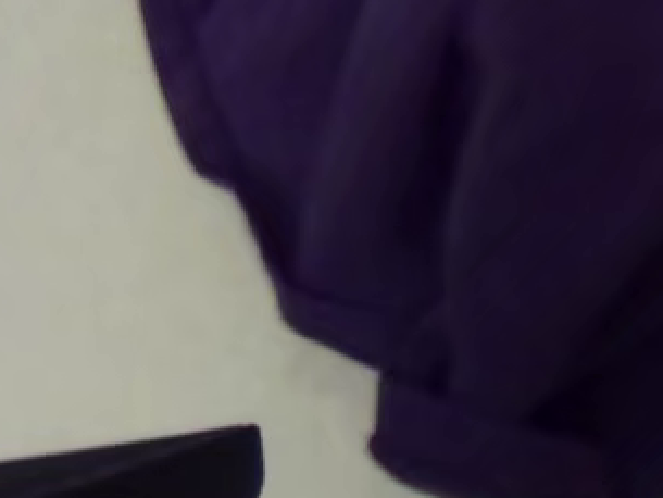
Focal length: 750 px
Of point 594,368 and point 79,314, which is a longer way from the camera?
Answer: Point 79,314.
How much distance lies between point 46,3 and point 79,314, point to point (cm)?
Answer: Estimated: 14.2 centimeters.
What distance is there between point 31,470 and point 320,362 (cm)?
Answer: 13.8 centimeters
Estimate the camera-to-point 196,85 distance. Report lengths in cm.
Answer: Maybe 22.6 centimeters.
